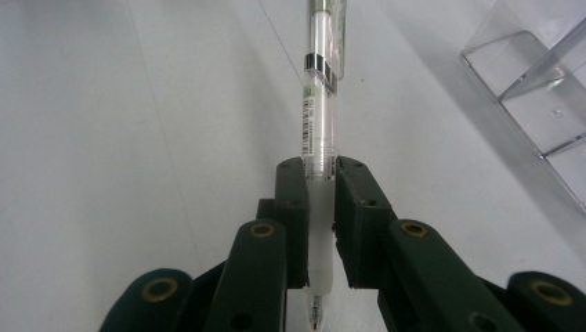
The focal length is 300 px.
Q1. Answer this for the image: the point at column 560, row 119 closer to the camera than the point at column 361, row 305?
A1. nope

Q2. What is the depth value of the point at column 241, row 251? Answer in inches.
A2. approx. 2.5 inches

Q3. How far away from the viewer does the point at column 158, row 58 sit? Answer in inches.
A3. approx. 8.0 inches

